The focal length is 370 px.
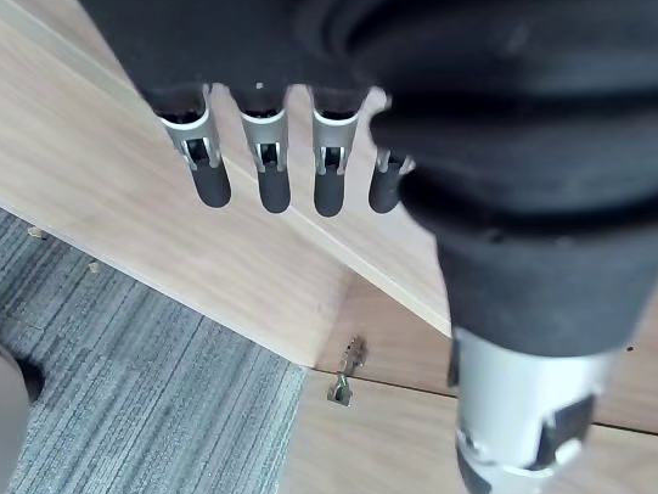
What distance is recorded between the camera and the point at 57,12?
15.4 cm

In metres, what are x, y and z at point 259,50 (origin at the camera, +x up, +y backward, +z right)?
(0.032, -0.064, -0.012)

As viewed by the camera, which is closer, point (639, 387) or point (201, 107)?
point (201, 107)

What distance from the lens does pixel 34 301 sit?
0.48m

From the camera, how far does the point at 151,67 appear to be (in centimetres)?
7.3

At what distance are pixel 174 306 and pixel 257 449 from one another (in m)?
0.28

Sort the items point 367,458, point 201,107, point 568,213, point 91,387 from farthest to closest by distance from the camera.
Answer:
point 91,387 → point 367,458 → point 201,107 → point 568,213

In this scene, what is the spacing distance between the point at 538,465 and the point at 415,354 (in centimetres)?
40.2

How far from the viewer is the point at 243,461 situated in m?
0.58

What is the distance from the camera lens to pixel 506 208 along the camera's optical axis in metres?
0.05

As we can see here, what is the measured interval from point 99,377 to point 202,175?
1.638 ft

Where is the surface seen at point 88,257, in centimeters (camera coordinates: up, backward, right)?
(-1.5, -52.0, -34.6)

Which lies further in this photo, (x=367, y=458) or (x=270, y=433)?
(x=270, y=433)

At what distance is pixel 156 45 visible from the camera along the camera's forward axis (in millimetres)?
67

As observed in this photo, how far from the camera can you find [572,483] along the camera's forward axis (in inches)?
10.52

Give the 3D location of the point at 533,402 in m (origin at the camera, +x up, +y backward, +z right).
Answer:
(-0.024, -0.056, 0.031)

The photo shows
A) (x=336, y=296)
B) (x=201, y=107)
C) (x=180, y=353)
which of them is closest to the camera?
(x=201, y=107)

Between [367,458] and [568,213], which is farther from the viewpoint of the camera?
[367,458]

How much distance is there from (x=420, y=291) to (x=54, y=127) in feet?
1.64

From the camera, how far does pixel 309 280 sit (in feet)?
2.10

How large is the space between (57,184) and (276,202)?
0.44 m

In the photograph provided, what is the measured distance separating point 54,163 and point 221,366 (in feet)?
1.21

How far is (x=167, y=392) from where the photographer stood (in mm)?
539
